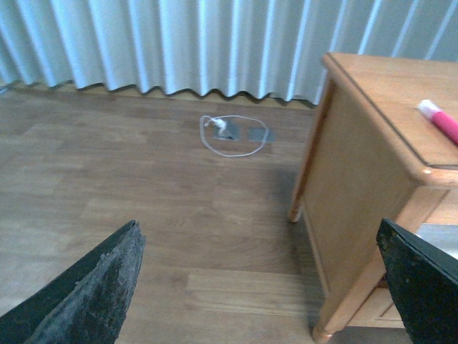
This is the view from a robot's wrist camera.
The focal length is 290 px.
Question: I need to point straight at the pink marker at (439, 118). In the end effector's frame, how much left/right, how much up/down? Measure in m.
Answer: 0.256m to the right; 0.049m down

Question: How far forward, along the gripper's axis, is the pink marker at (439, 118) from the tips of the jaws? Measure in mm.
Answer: 266mm

